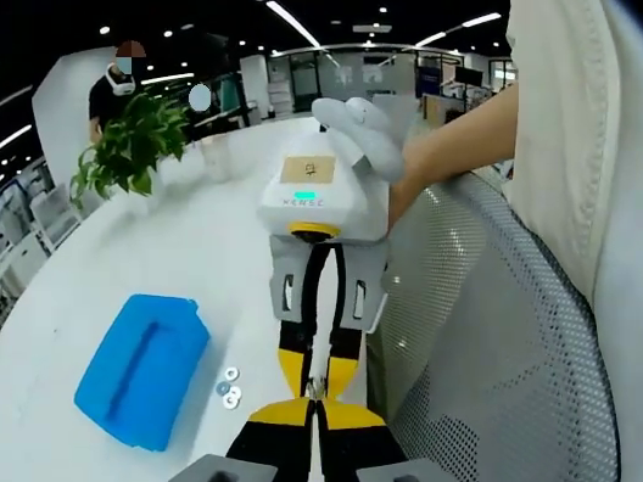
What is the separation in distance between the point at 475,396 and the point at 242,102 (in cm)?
198.7

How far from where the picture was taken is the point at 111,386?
0.188m

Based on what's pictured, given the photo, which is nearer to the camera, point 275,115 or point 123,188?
point 123,188

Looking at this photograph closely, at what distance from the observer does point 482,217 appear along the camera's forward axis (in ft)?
0.627

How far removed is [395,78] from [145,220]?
5.784 m

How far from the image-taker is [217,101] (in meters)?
1.511

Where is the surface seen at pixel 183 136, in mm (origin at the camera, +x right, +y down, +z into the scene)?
(-401, -320, 637)

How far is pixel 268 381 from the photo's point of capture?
21.4 cm

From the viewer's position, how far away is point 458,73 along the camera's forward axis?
3.217 m

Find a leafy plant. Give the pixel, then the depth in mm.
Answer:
(128, 144), 454 mm

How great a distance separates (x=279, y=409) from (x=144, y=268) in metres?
0.445

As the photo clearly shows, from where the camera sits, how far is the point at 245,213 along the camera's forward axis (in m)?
0.501

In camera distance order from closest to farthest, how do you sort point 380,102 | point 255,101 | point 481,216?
1. point 481,216
2. point 380,102
3. point 255,101

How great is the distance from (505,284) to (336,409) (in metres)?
0.151

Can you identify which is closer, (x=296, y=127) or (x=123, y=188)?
(x=123, y=188)

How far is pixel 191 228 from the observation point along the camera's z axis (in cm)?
49.2

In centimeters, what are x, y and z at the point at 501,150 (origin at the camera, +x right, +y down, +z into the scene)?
(17.0, -9.3, 19.2)

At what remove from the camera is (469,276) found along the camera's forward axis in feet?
0.656
